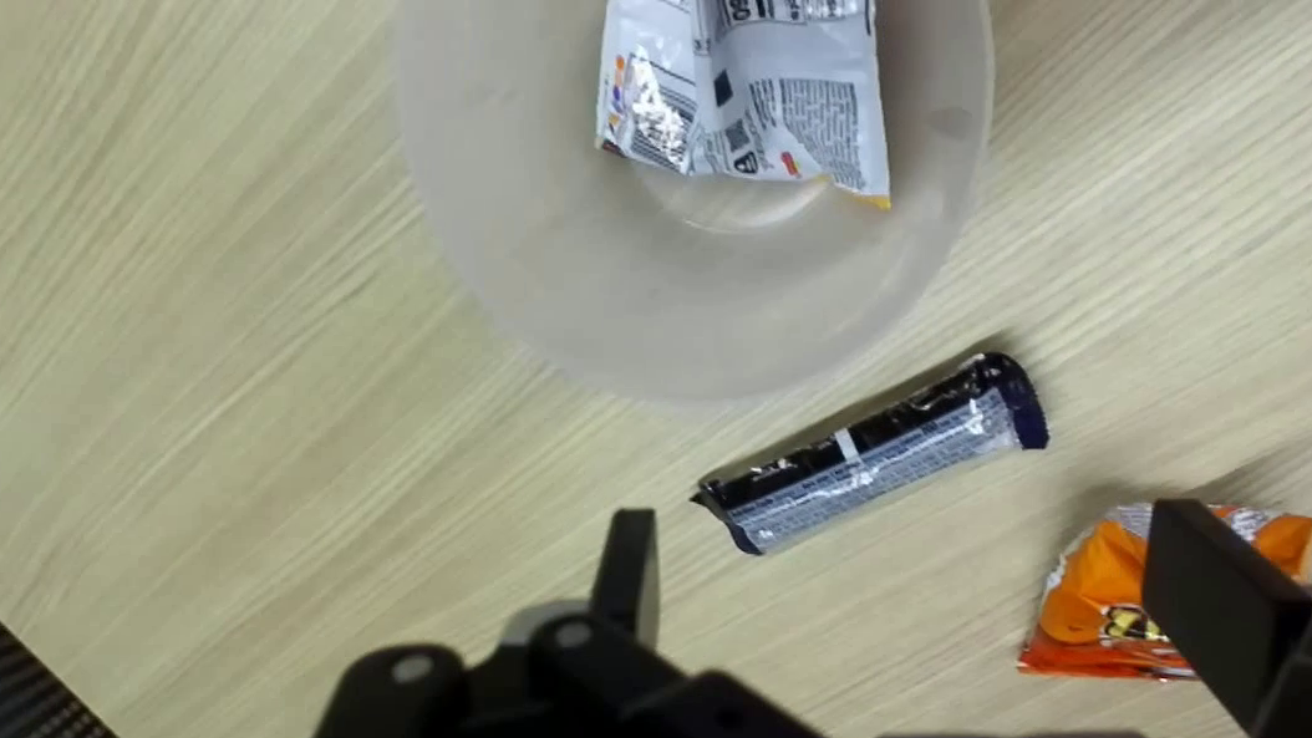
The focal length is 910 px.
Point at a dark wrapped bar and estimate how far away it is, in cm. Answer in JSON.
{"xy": [881, 458], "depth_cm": 39.0}
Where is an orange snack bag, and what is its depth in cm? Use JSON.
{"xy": [1089, 605], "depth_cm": 36.6}
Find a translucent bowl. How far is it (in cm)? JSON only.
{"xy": [672, 310], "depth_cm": 38.0}
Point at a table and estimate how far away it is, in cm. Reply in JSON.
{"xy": [300, 373], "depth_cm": 47.5}
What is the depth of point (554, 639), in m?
0.11
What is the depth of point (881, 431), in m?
0.39
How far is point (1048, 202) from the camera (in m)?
0.36
